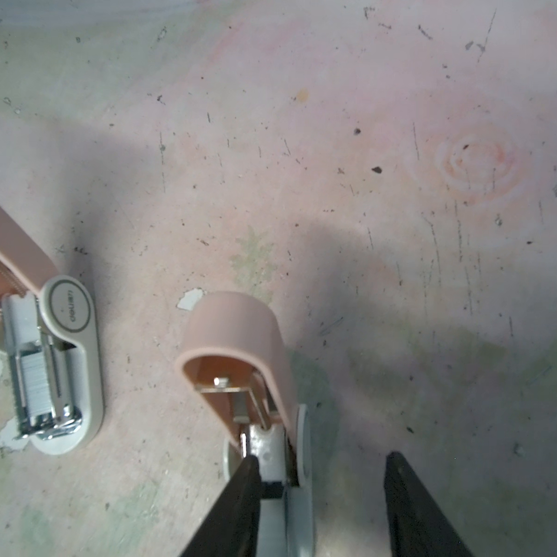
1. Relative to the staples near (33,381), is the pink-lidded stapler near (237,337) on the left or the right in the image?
right
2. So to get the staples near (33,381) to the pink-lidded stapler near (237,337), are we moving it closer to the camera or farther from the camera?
closer
